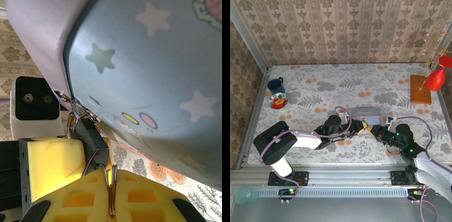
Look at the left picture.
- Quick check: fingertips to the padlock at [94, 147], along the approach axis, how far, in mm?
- 7 mm
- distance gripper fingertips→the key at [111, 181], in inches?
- 0.6 in
